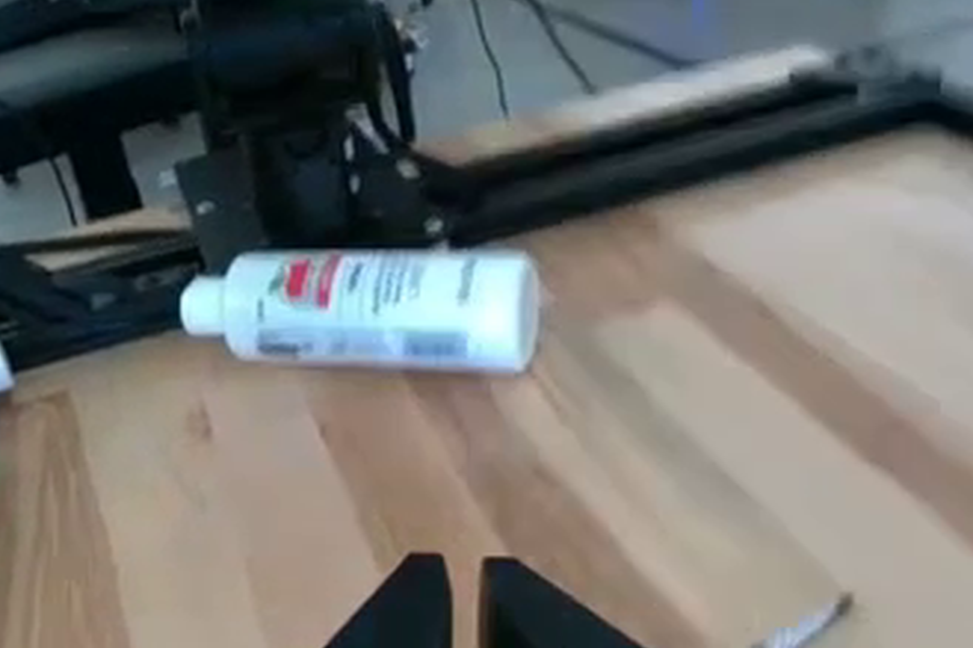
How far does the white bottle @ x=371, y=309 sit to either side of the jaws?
Approximately 12 mm left.
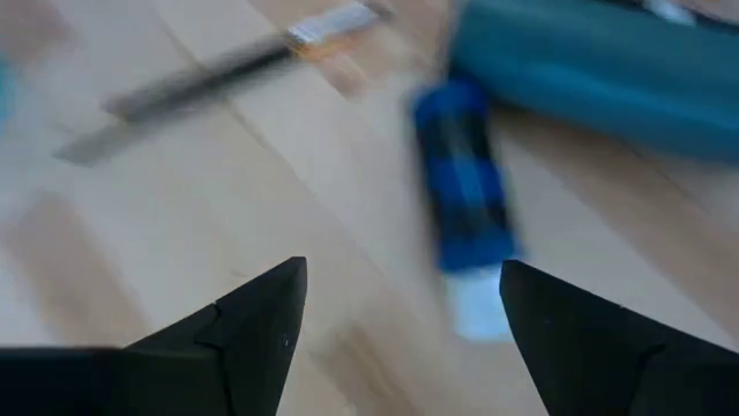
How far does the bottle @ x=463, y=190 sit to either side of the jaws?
Approximately 24 mm right.
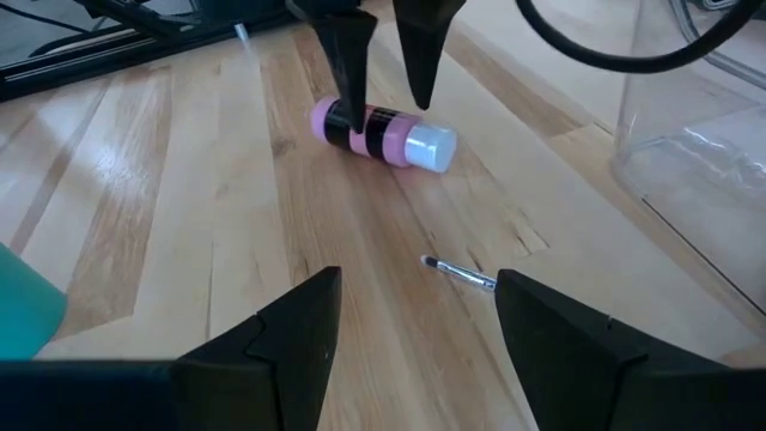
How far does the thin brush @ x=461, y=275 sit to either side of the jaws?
Approximately 27 mm right.
